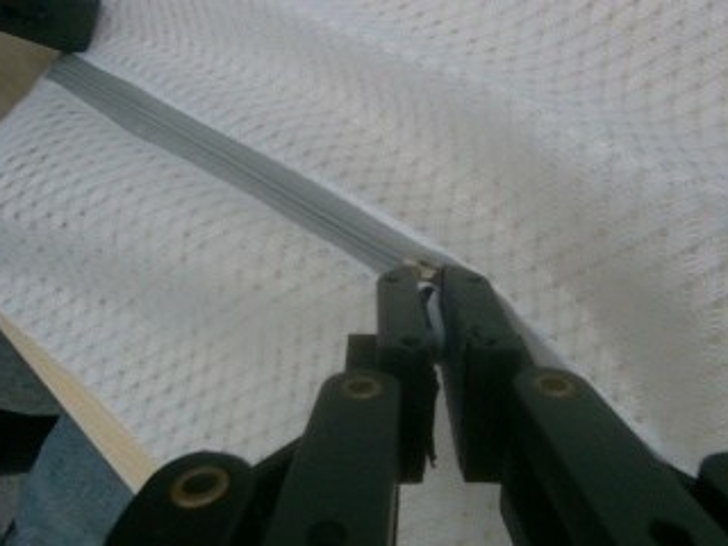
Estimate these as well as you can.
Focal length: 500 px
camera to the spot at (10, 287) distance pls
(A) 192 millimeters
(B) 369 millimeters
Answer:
A
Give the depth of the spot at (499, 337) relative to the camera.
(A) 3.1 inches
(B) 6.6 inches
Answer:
A
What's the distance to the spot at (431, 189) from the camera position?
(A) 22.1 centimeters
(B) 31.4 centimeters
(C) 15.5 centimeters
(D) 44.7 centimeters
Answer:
C
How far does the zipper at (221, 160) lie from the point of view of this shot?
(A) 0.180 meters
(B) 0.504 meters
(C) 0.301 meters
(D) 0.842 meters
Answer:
A
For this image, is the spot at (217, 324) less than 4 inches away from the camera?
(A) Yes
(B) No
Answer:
B
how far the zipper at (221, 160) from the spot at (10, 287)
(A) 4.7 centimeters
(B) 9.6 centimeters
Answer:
B
